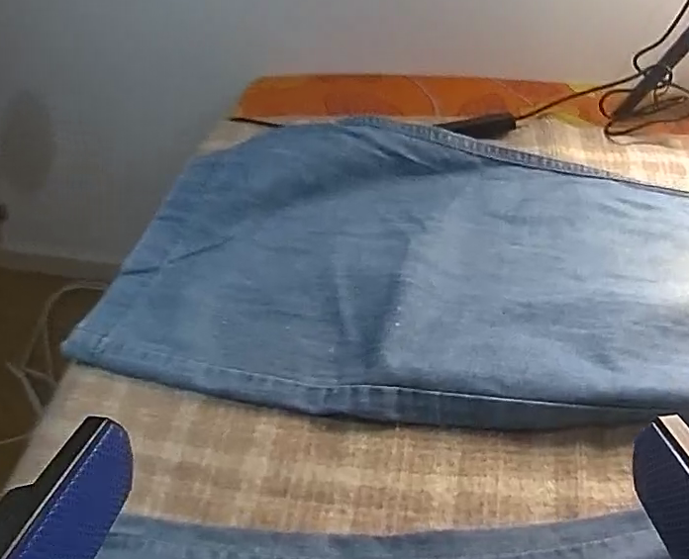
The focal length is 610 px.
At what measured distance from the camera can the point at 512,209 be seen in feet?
1.263

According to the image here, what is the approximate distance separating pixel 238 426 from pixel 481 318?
0.455 feet

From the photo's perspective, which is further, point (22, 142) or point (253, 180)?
point (22, 142)

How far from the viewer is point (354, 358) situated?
31.5 centimetres

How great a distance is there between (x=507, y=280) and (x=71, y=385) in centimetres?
25.6

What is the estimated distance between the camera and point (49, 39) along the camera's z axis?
2.056ft

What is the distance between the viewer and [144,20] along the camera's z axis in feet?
1.947

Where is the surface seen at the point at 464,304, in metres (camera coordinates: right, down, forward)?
(0.065, 0.014, 0.329)

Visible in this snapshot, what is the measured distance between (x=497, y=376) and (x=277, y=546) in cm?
13.1

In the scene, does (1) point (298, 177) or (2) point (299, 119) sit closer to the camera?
(1) point (298, 177)

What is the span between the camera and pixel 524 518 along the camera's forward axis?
0.250 metres

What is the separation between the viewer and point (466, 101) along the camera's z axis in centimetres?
52.5

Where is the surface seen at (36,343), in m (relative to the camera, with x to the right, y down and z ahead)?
(-0.476, 0.103, 0.861)

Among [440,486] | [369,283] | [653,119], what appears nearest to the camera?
[440,486]

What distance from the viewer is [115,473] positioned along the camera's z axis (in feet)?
0.337

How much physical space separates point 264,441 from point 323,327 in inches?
2.89

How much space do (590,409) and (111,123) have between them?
640mm

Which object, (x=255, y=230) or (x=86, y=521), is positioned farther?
(x=255, y=230)

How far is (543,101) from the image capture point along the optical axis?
509 mm

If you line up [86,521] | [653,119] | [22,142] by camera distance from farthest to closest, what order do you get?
[22,142] > [653,119] > [86,521]

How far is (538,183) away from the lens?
0.401 meters

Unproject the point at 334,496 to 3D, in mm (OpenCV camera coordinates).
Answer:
(-6, 99, 269)

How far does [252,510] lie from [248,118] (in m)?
0.385
